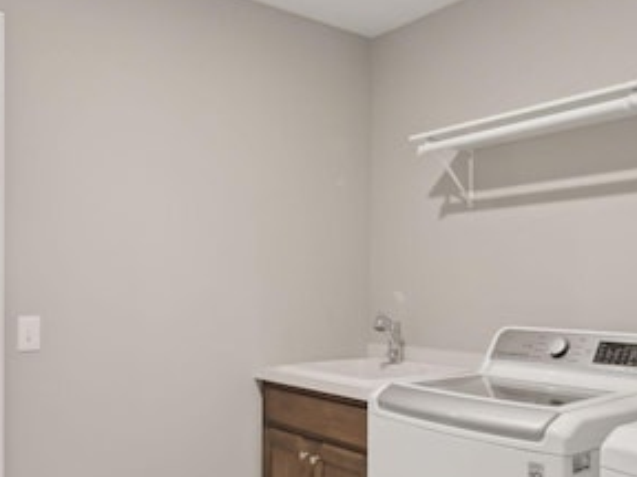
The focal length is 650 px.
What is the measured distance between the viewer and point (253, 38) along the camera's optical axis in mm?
2804

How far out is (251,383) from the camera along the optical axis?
2695 mm

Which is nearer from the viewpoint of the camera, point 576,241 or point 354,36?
point 576,241

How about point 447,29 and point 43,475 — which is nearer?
point 43,475

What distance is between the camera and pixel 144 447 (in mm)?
2396

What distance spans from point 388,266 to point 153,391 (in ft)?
3.91

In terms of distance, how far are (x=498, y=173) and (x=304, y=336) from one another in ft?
3.54

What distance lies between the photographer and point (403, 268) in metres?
2.92

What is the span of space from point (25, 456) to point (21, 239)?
71cm

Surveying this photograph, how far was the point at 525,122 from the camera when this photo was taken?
2.28m

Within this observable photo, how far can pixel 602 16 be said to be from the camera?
2.22 m

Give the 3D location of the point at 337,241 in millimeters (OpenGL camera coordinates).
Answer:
(95, -23, -2998)

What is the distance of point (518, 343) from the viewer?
84.3 inches

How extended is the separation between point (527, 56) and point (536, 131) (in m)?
0.39

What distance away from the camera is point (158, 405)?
8.01 feet

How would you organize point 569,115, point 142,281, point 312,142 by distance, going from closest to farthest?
point 569,115, point 142,281, point 312,142

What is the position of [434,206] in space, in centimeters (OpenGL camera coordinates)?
(51, 13, -279)

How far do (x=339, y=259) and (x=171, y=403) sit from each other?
100cm

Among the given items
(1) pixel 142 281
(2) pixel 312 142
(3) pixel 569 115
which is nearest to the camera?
(3) pixel 569 115

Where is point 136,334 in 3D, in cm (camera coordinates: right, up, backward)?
(-67, -36, -242)

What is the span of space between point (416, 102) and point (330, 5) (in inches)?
21.3

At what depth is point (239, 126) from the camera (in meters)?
2.73

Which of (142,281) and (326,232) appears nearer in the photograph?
(142,281)
